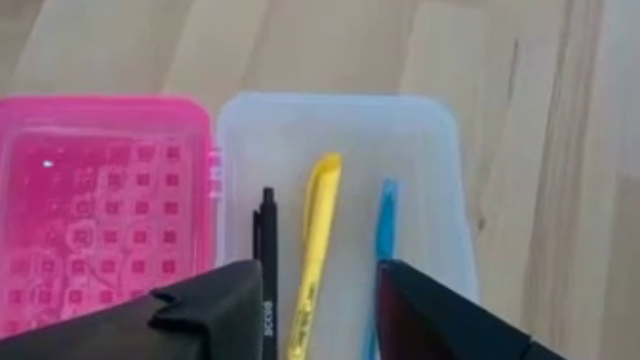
claw tip to the yellow pen at (309,263) distance - 23 centimeters
